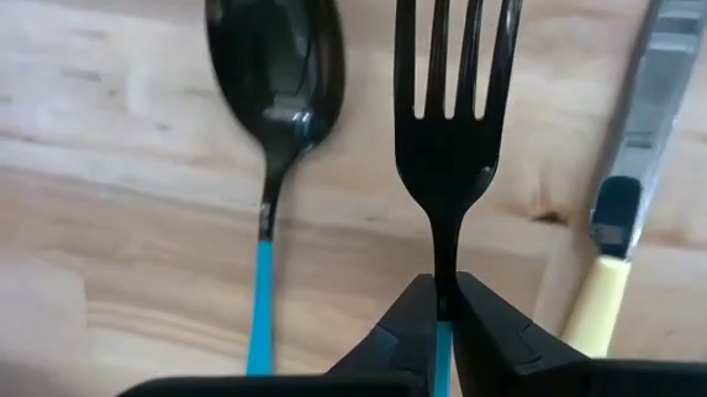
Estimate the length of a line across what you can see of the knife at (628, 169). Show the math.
True size ≈ 1.5 cm
Edges: (608, 164), (657, 178)
Size in pixels = √((657 − 608)² + (178 − 164)²) = 51 px
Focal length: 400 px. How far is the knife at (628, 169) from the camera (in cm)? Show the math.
Depth = focal length × true size / size in pixels = 400 × 1.5 / 51 = 11.8 cm
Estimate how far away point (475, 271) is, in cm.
13.7
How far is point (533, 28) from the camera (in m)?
0.116
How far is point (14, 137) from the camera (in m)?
0.140
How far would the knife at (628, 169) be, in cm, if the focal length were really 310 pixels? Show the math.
Depth = focal length × true size / size in pixels = 310 × 1.5 / 51 = 9.1 cm
